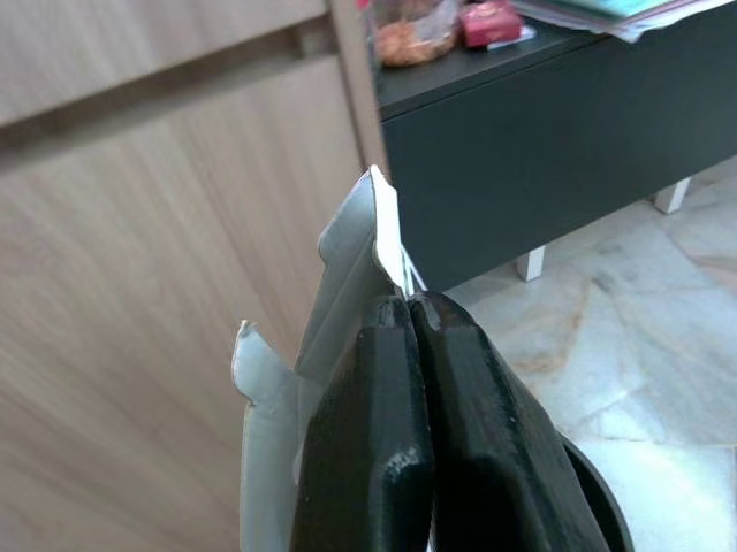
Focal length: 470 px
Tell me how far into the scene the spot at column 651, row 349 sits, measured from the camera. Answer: The depth is 35.6 inches.
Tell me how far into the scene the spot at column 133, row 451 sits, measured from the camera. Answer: The depth is 17.0 inches.
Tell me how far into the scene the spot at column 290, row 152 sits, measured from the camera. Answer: The depth is 11.9 inches.
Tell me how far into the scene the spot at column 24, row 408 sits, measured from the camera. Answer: The depth is 13.7 inches.
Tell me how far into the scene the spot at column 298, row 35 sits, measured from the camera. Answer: The depth is 10.2 inches.
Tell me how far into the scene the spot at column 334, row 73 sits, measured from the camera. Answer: The depth is 11.1 inches.
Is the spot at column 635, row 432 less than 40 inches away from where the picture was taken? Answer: Yes
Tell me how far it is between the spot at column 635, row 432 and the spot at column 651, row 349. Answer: approx 7.3 inches
